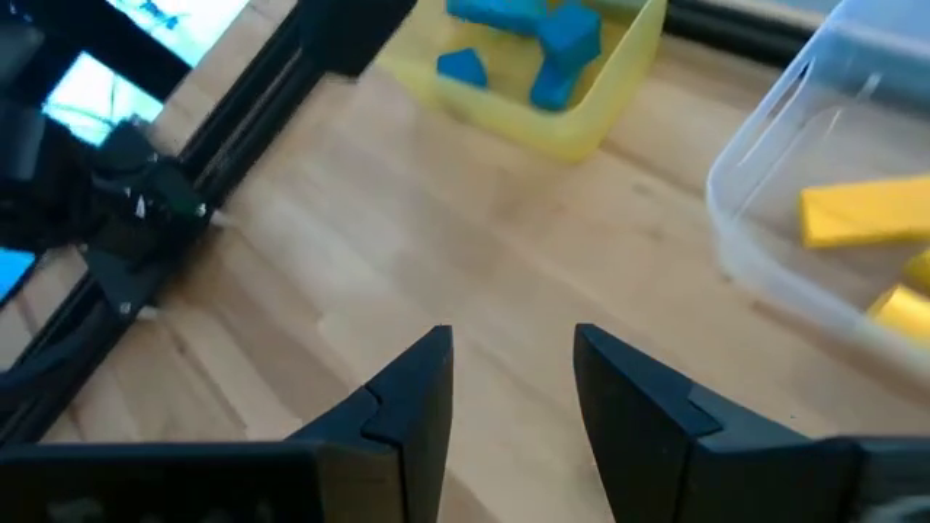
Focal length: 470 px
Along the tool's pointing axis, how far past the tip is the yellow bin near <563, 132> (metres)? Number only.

0.202

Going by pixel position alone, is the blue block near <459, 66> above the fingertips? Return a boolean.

true

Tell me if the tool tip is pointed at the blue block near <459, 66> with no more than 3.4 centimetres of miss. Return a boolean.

false

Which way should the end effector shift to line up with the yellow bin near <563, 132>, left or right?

right

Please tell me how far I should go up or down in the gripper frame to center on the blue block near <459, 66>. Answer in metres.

0.070 up

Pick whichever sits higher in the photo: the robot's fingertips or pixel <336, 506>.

the robot's fingertips

